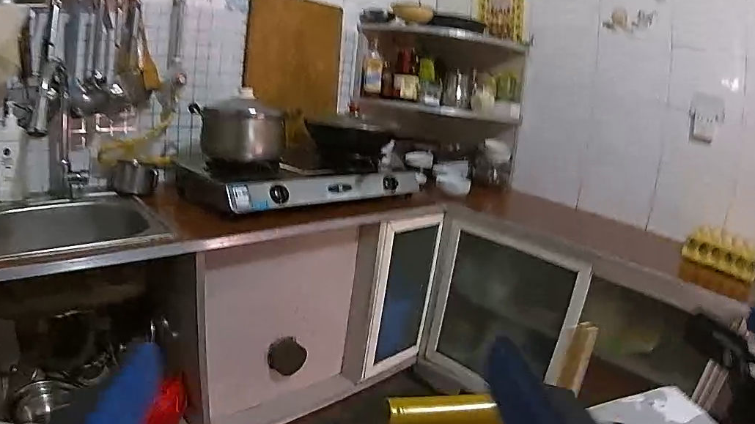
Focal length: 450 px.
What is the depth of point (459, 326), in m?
1.575
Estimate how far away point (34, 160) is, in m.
1.149
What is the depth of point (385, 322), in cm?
149.9
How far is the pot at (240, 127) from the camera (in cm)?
122.7
